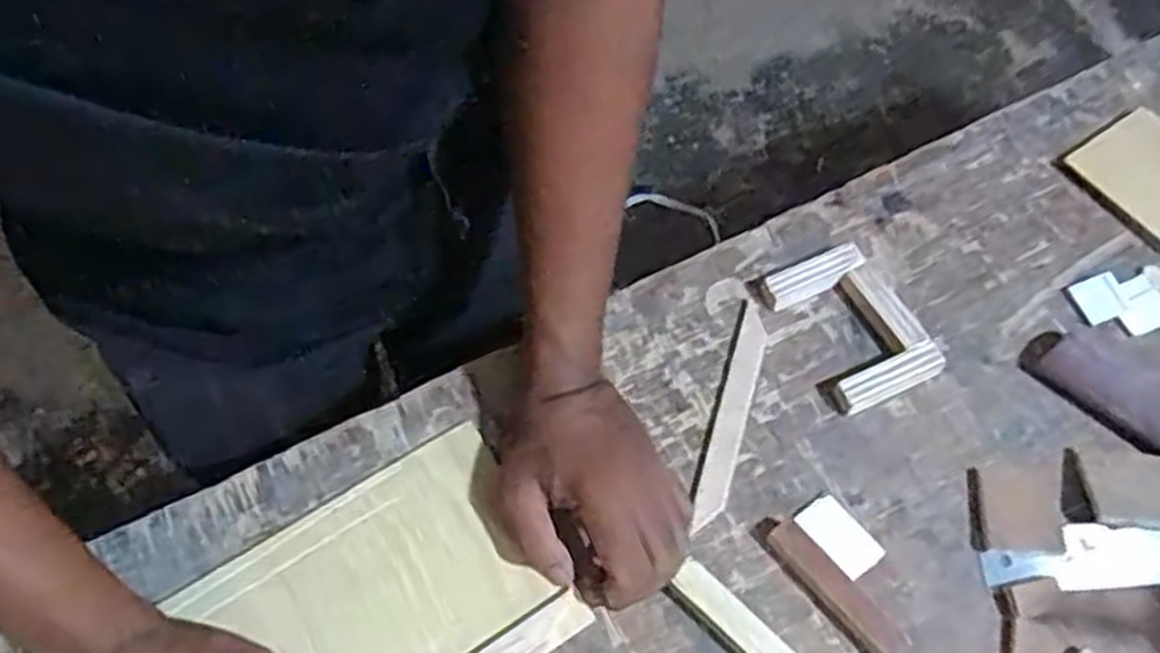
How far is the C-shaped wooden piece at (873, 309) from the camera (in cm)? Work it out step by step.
Edges: (808, 257), (895, 397)
Real size: about 10.5 cm
Size in the image = sqrt((895 - 808)^2 + (397 - 257)^2) = 165 px
Focal length: about 900 px
Depth = focal length * real size / size in the image = 900 * 10.5 / 165 = 57.3 cm
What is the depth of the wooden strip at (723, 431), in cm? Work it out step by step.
Edges: (754, 300), (695, 534)
Real size: about 15.1 cm
Size in the image = sqrt((754 - 695)^2 + (534 - 300)^2) = 241 px
Depth = focal length * real size / size in the image = 900 * 15.1 / 241 = 56.4 cm
